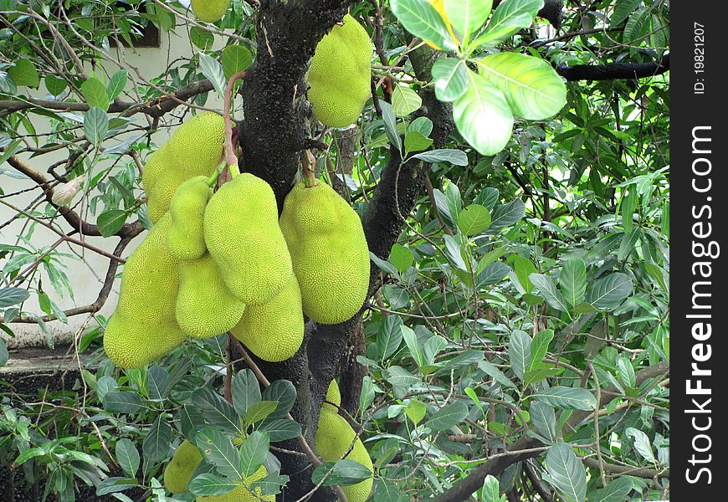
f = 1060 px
the bunch of jackfruit at 232,258 breadth (cm)	58
the green leaf at 525,84 width estimate (cm)	10
length (the fruit stem at 229,125) (cm)	24
the jackfruit at 146,304 actual length (cm)	37
the green leaf at 525,84 size along longest axis (cm)	15
the fruit stem at 229,125 depth from viewpoint (cm)	251
the bunch of jackfruit at 232,258 / the fruit stem at 229,125 distance (cm)	36
